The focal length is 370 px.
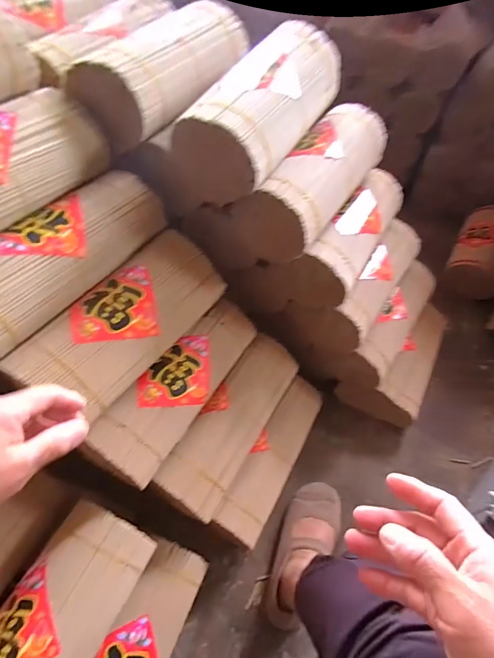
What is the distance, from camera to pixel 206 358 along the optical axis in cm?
59.9

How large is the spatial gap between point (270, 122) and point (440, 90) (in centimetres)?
87.9

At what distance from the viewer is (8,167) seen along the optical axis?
44.0cm

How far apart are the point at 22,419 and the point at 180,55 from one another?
1.804ft

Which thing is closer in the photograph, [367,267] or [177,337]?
[177,337]

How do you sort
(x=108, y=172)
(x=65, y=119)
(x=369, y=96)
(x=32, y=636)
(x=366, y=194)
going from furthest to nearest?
1. (x=369, y=96)
2. (x=366, y=194)
3. (x=108, y=172)
4. (x=65, y=119)
5. (x=32, y=636)

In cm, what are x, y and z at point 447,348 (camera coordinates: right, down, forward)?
(53.0, 5.2, 97.5)

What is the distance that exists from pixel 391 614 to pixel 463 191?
4.200 ft

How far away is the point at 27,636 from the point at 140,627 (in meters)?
0.15

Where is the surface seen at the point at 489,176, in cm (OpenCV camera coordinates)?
(75.1, -47.3, 114.6)

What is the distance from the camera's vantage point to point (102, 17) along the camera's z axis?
25.36 inches

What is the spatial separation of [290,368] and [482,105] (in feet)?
3.29

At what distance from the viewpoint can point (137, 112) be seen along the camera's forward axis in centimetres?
51.8

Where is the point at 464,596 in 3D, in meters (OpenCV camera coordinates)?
(0.112, 0.138, 0.190)

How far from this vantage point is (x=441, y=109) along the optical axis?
1.11 m

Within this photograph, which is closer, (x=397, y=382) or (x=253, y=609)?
(x=253, y=609)

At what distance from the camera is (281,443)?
2.309 feet

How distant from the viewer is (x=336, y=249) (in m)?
0.60

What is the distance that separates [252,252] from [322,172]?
0.558 feet

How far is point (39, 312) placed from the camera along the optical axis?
1.533ft

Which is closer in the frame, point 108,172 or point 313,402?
point 108,172

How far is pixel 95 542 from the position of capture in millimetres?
487

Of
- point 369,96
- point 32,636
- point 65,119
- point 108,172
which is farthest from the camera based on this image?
point 369,96
